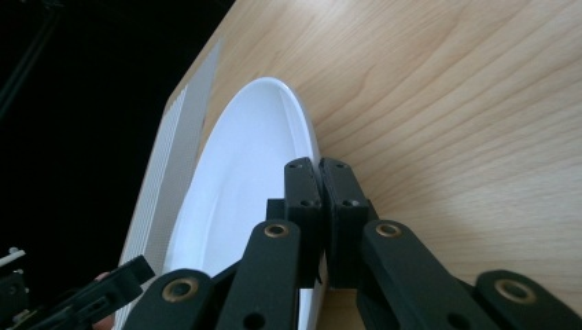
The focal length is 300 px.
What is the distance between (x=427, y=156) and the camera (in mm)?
123

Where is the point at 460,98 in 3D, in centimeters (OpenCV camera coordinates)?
(6.8, -2.7, 11.9)

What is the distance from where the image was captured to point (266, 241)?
65mm

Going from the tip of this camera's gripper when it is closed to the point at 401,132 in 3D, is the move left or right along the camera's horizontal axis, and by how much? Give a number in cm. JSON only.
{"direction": "right", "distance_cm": 4.2}

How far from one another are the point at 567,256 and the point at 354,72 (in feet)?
0.436

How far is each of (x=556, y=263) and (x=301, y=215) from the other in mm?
72

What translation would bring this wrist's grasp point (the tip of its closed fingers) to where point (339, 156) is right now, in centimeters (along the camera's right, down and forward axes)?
(1.9, -1.1, 5.4)

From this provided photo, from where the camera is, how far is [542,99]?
0.316 ft

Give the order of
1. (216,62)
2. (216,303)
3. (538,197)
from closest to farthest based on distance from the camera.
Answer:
(216,303) → (538,197) → (216,62)

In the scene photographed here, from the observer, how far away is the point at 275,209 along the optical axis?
8.7 cm

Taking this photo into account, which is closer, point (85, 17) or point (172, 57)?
point (85, 17)

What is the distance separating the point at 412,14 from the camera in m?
0.156

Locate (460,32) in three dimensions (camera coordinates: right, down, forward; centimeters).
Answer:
(7.4, -5.8, 12.9)

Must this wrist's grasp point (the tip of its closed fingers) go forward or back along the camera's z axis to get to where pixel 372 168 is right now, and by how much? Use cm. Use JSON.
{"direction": "forward", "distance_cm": 3.2}

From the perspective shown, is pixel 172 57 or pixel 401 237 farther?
pixel 172 57

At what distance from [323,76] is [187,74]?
1.673 feet

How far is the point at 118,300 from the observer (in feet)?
0.736

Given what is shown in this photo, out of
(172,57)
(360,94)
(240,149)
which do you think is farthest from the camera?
(172,57)

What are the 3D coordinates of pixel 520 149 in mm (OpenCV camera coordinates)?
(75, -5, 97)

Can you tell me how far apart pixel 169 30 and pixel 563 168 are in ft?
5.373

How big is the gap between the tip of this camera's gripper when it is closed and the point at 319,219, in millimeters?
38

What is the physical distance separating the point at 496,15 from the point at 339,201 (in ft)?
0.352

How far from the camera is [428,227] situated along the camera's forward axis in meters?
0.113

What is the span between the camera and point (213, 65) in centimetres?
47.4

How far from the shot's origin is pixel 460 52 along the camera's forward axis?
0.413 feet

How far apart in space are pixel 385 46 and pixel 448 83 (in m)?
0.052

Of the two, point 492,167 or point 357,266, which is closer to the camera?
point 357,266
